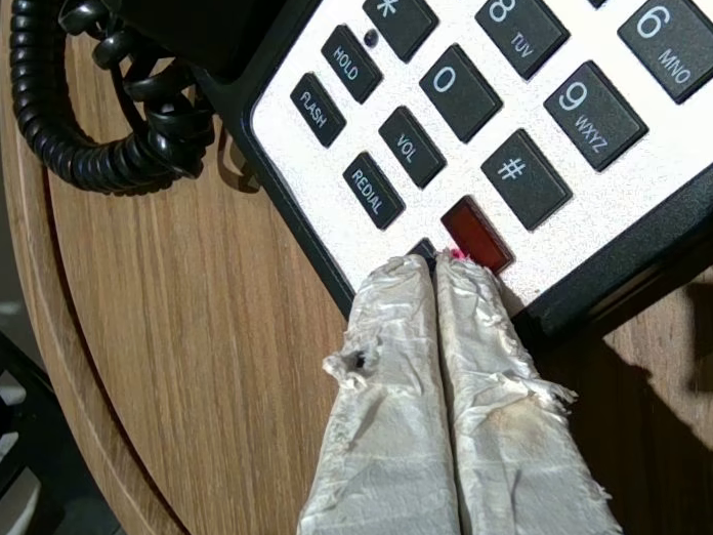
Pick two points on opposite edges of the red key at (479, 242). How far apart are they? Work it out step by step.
Real size ≈ 1.5 cm
Endpoints: (453, 206), (500, 272)
Apparent size = sqrt((500 - 453)^2 + (272 - 206)^2) = 81 px
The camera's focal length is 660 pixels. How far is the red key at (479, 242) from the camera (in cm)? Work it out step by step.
Distance = focal length * real size / apparent size = 660 * 1.5 / 81 = 12.2 cm
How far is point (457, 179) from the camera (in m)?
0.12
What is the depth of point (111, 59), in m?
0.16
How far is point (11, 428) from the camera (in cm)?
47.2
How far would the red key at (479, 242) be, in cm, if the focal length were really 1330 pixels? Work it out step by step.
Distance = focal length * real size / apparent size = 1330 * 1.5 / 81 = 24.6 cm
